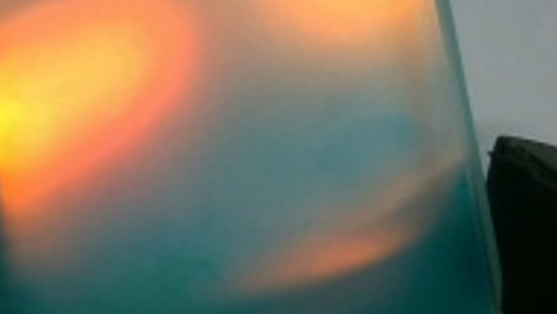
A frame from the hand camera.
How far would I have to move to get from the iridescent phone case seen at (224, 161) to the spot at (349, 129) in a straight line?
Around 1.8 cm, point to point.
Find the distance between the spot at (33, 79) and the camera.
I'd say 8.5 cm.
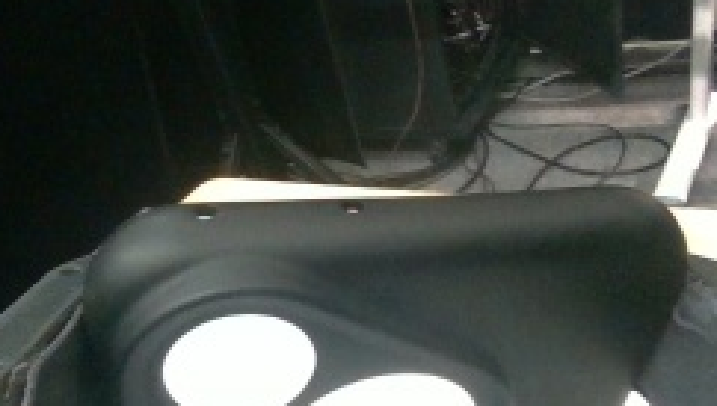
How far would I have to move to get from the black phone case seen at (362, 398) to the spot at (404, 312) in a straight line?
Around 1.3 cm, point to point.
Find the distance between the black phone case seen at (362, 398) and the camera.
I'd say 8.0 cm.
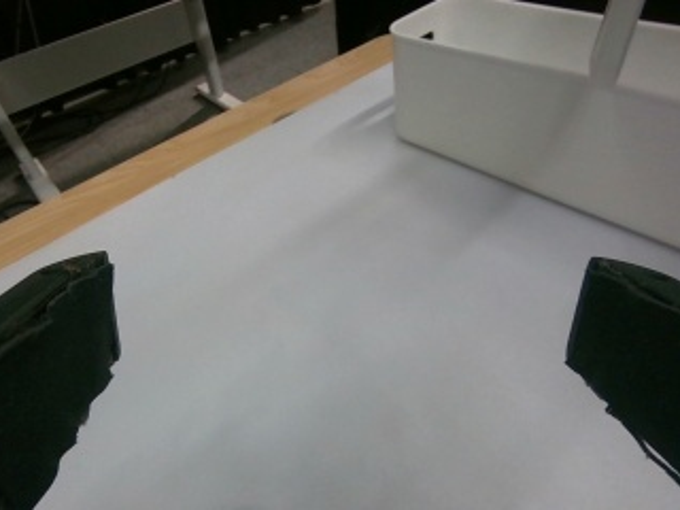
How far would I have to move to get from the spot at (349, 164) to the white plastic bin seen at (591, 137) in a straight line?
Around 17.7 cm, point to point.
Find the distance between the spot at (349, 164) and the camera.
I'd say 39.5 cm.
